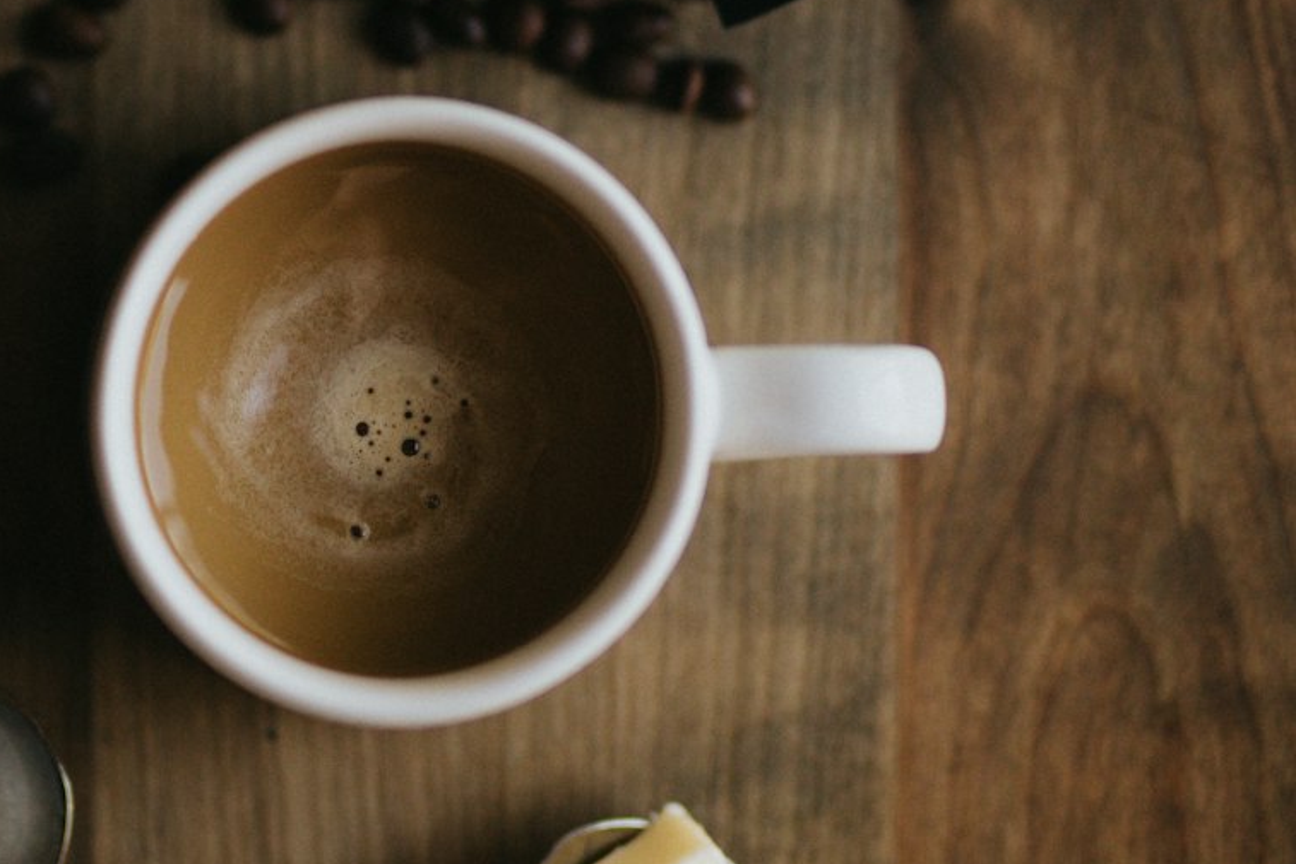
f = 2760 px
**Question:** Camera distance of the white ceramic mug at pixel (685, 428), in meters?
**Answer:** around 0.386 meters

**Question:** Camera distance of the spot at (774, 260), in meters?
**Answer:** around 0.443 meters

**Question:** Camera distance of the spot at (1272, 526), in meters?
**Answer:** around 0.449 meters

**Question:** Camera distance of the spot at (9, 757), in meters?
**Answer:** around 0.425 meters

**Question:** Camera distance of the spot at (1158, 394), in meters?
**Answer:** around 0.447 meters

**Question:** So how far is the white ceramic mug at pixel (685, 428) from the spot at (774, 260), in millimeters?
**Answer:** around 65 millimeters

